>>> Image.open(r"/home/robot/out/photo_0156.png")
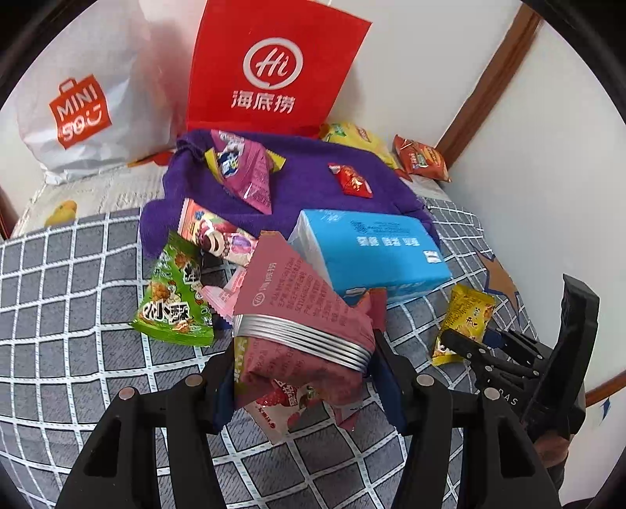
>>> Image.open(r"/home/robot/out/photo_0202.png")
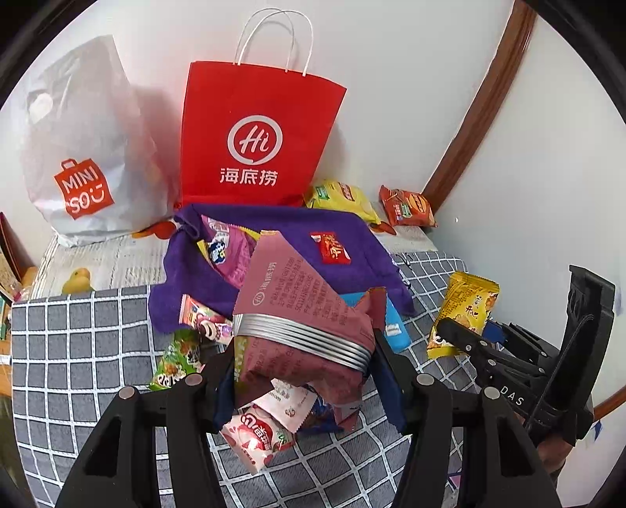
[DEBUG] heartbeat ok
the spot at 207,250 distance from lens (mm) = 283
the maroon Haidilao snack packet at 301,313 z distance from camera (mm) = 87
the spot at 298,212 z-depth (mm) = 436
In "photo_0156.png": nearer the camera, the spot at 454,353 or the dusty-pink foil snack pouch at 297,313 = dusty-pink foil snack pouch at 297,313
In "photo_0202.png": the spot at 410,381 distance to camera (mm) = 73
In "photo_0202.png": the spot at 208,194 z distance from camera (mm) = 365
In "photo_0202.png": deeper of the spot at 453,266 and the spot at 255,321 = spot at 453,266
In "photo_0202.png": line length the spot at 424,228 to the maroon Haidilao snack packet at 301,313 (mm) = 788
